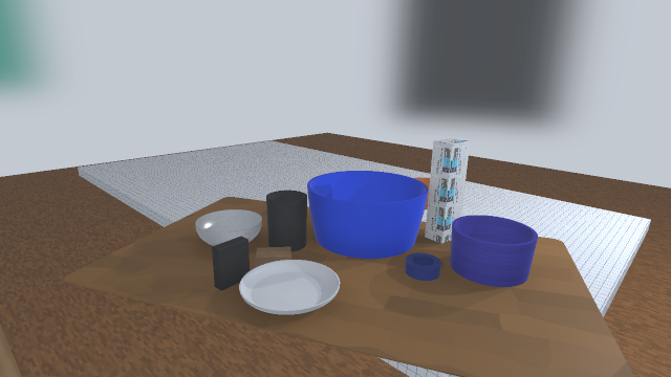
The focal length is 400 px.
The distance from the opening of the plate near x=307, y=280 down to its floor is 1.3 centimetres.
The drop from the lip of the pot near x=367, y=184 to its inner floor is 9.0 centimetres.
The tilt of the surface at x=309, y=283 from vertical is 90°.
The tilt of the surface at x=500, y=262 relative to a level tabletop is 87°.
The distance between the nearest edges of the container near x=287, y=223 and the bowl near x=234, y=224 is 1.0 centimetres.
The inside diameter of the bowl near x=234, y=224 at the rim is 10.5 centimetres.
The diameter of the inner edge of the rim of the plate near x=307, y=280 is 12.8 centimetres.
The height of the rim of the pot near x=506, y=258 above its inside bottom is 6.2 centimetres.
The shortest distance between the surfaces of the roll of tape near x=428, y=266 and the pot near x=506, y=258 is 2.3 centimetres.
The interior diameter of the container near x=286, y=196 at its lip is 6.0 centimetres.
